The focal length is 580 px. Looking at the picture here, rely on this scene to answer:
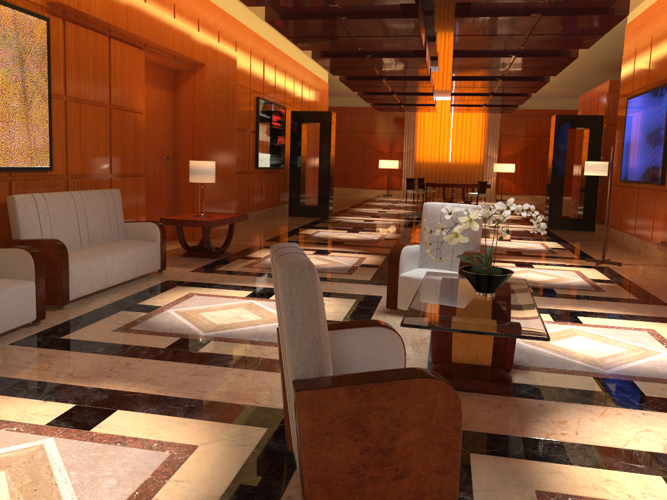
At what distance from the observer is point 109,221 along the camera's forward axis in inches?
241

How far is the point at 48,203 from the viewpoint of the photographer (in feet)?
17.2

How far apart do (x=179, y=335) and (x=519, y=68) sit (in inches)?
373

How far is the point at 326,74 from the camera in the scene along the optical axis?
18157 mm

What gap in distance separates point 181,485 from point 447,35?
39.4 feet

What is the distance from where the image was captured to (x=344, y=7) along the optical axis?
305 inches

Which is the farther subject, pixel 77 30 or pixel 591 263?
pixel 591 263

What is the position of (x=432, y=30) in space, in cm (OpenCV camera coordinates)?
(210, -417, 1228)

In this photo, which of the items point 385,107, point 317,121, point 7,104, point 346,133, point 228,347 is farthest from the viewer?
point 346,133

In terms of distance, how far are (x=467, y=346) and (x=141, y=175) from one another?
539 centimetres

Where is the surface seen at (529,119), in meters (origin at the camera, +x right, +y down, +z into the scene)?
(7.97, -4.38, 23.49)

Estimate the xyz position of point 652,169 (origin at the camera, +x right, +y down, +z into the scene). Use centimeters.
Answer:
(476, -85, 860)

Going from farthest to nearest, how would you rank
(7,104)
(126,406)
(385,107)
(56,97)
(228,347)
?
(385,107) → (56,97) → (7,104) → (228,347) → (126,406)

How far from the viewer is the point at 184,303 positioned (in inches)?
203

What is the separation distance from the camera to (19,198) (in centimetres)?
493

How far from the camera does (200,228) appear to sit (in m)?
9.10

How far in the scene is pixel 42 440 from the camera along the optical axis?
2617 mm

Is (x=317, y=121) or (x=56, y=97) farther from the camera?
(x=317, y=121)

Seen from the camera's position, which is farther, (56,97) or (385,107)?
(385,107)

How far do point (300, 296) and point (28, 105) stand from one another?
4.54 meters

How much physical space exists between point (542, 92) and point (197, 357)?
67.3 ft

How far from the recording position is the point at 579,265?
7.93m

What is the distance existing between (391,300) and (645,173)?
5.97m
